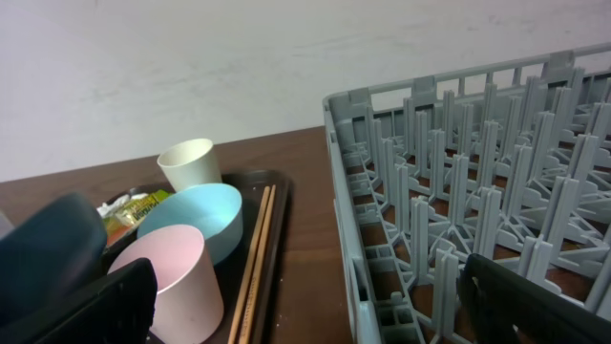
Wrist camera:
Query: I'm trying to figure out which is farther from the gripper's fingertips, the black tray located at (249,182) or the grey rack located at (491,157). Which is it?
Result: The black tray
Query: Along the horizontal axis of the image, is the pink cup located at (187,316) left or right of the grey rack located at (491,157)?
Result: Left
Query: Based on this camera view, which vertical direction (up or down) moves the gripper away from the pink cup located at (187,316)?
Result: Up
Query: If someone dragged the pink cup located at (187,316) to the black tray located at (249,182), would that drag bring the object closer to the camera or farther from it?
Result: Farther
